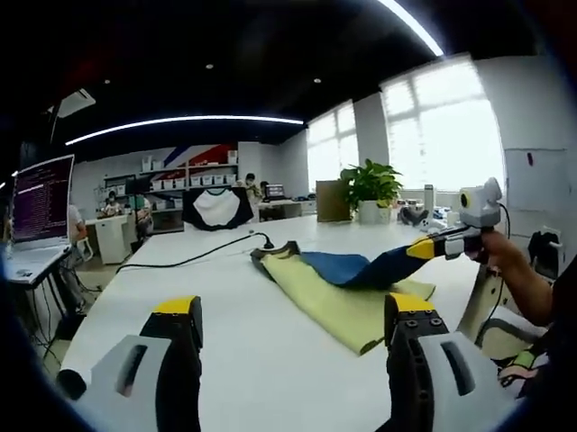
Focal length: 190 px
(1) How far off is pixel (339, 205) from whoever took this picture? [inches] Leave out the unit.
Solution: 44.7
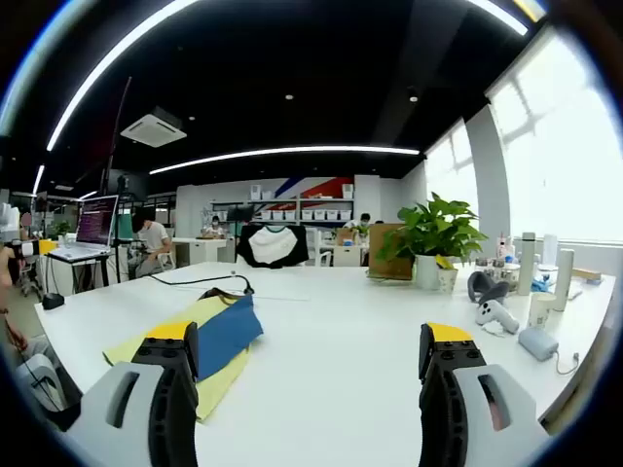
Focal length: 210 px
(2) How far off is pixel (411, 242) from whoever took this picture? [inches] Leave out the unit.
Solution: 27.6
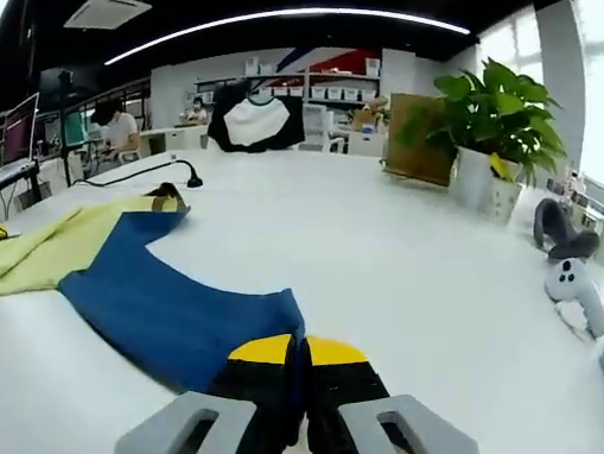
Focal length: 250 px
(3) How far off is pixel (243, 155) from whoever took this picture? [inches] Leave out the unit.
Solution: 36.6
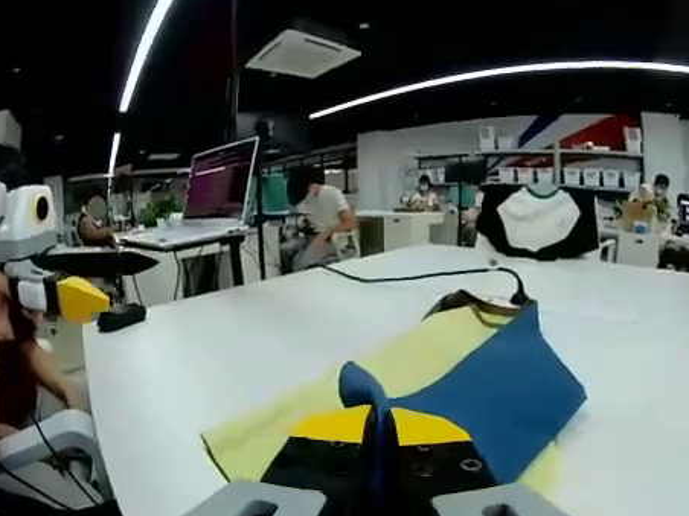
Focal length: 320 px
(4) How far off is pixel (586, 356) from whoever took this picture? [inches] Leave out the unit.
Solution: 11.4
